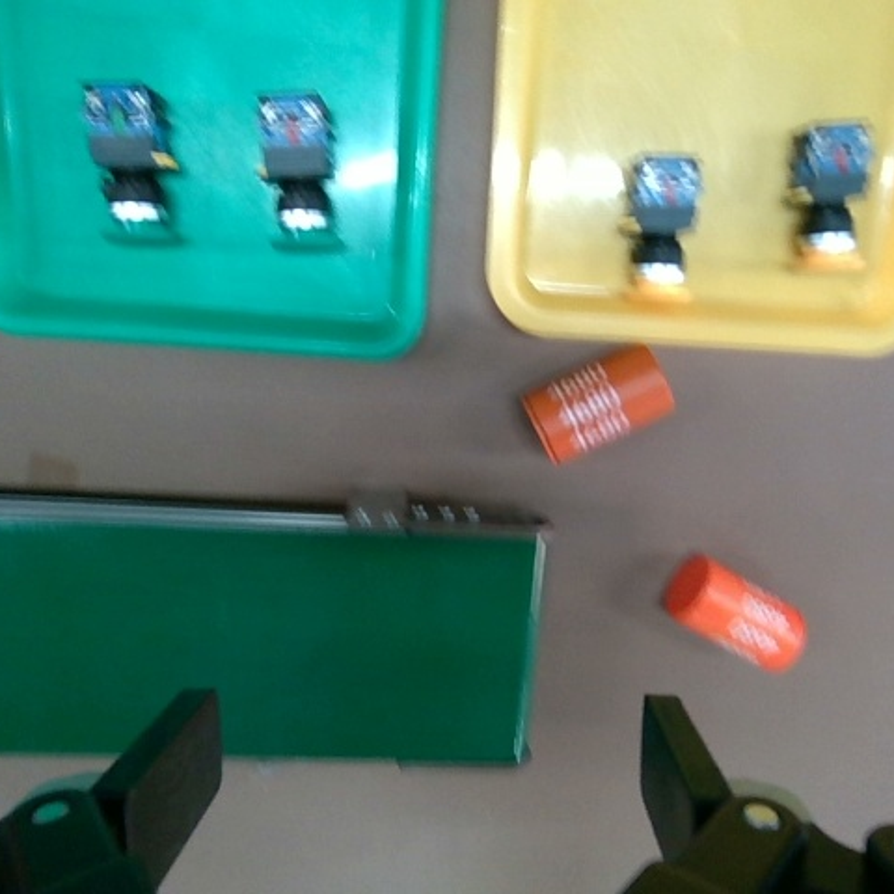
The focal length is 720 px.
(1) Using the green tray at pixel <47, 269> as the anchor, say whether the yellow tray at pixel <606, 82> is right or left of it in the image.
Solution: Right
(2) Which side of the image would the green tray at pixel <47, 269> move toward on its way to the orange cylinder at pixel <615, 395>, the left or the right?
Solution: Right
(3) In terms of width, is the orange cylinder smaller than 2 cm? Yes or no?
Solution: No
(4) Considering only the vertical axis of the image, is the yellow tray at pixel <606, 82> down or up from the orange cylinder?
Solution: Up
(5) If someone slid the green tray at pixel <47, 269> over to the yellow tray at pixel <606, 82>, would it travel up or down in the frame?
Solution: Up
